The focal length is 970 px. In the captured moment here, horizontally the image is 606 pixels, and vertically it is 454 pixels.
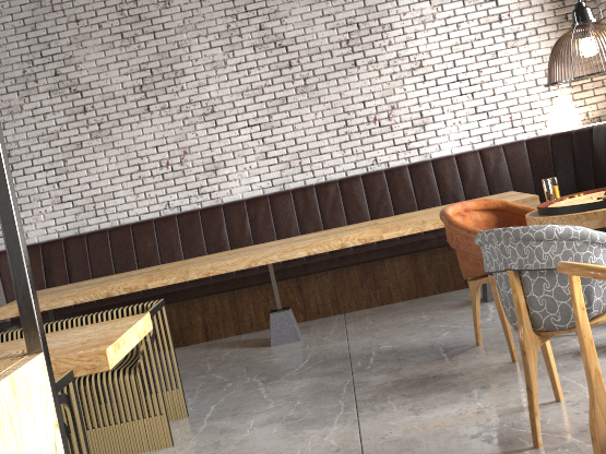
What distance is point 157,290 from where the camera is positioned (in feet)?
28.6

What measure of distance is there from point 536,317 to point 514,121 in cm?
552

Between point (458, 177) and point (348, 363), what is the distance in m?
3.00

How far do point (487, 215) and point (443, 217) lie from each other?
42cm

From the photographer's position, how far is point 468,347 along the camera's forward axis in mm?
6170

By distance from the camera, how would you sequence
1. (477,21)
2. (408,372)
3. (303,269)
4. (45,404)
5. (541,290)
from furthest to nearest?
(477,21), (303,269), (408,372), (541,290), (45,404)

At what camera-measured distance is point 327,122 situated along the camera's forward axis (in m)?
9.35

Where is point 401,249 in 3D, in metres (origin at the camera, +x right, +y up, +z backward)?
(0.84, -0.19, -8.40)

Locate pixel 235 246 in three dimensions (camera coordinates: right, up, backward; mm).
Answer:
(-623, -173, -8907)

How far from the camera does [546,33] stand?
925cm

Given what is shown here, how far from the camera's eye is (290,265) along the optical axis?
846cm

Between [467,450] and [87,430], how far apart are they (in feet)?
7.04

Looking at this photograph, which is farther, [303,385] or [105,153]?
[105,153]

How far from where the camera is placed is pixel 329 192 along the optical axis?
351 inches

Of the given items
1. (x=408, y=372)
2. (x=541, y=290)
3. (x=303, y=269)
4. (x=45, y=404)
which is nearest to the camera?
(x=45, y=404)

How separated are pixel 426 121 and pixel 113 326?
526 cm

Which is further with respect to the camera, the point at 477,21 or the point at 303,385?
the point at 477,21

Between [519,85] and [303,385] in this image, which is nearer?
[303,385]

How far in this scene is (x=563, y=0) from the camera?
9229 mm

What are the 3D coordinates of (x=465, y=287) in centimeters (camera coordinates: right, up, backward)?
(140, -52, -845)

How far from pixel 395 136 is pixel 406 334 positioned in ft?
9.40

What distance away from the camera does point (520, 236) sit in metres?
3.99

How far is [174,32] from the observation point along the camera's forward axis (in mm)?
9327
